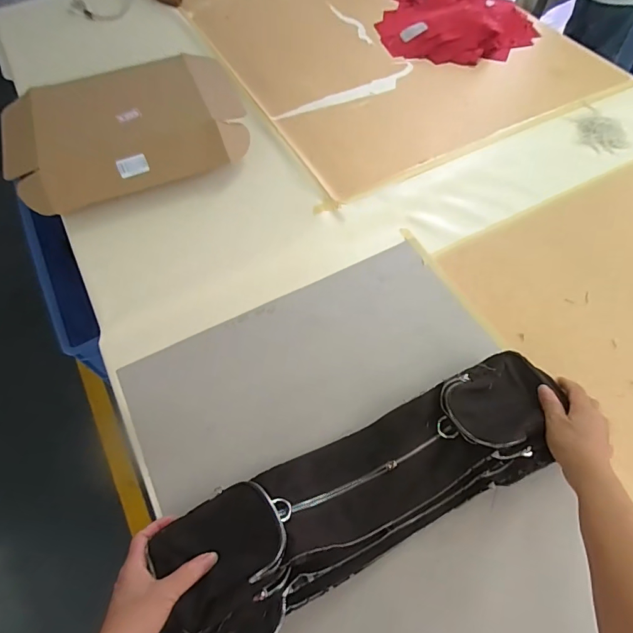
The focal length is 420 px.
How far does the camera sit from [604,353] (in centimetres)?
63.4

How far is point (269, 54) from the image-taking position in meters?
0.981

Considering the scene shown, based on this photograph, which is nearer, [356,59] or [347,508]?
[347,508]

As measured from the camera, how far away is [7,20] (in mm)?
987

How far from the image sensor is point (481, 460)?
49.3 cm

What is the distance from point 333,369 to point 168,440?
24.4 cm

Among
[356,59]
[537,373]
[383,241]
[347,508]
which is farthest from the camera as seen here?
[356,59]

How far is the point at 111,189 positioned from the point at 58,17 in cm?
66.5

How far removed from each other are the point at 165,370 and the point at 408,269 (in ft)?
1.362

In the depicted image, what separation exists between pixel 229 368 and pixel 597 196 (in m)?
0.697

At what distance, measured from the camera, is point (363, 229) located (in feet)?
2.436

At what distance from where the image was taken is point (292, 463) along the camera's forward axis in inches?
21.07

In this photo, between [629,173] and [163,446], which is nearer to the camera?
[163,446]

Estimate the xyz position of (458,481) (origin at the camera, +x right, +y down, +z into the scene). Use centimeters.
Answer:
(16.8, 19.6, 49.2)

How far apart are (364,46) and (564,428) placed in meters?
0.937

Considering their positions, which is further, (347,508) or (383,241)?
(383,241)

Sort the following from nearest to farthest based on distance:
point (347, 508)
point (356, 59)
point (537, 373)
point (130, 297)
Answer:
point (347, 508) → point (537, 373) → point (130, 297) → point (356, 59)

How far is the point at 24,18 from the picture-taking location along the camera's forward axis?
1002 mm

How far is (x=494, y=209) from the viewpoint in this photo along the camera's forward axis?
0.748 meters

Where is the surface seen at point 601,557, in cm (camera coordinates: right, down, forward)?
(24.6, 20.8, 35.7)

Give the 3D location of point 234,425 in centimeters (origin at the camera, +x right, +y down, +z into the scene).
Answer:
(-11.2, 15.0, 56.6)

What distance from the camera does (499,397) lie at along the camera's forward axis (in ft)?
1.753

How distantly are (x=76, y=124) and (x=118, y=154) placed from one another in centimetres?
7.5
